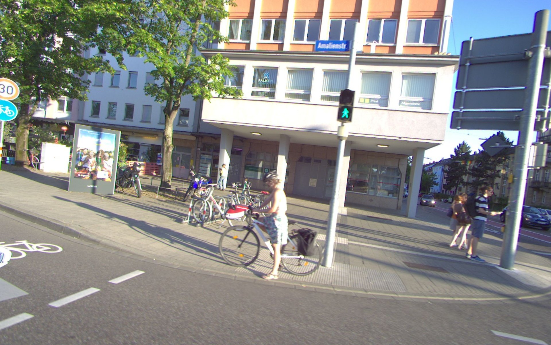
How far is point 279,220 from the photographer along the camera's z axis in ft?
13.9

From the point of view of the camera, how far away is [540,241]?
14.7m

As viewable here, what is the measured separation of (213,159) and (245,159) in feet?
9.96

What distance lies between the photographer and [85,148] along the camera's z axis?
10.2 m

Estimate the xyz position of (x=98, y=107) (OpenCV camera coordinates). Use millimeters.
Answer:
(-18686, -7341, 29603)

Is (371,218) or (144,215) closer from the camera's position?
(144,215)

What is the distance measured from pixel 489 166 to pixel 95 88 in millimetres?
69161

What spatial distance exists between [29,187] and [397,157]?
821 inches

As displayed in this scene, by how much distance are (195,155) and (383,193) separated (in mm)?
16061

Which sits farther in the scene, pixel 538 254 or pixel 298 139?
pixel 298 139

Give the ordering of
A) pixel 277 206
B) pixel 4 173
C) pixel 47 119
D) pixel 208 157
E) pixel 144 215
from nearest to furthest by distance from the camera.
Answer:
pixel 277 206
pixel 144 215
pixel 4 173
pixel 208 157
pixel 47 119

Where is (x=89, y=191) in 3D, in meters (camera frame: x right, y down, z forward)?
(-6.81, 0.39, 10.32)

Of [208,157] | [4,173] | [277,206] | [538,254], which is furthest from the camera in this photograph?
[208,157]

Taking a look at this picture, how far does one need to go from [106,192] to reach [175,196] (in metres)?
2.91

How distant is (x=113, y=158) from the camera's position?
34.5 ft

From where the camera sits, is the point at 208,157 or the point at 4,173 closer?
the point at 4,173

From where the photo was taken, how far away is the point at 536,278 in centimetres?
662

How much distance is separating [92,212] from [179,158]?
773 inches

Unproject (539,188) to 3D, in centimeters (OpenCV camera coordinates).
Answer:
(4755, 145, 5127)

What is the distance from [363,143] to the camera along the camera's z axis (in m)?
17.8

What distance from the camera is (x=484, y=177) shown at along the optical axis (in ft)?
204

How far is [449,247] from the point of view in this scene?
905 cm

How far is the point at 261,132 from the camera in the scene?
61.2ft
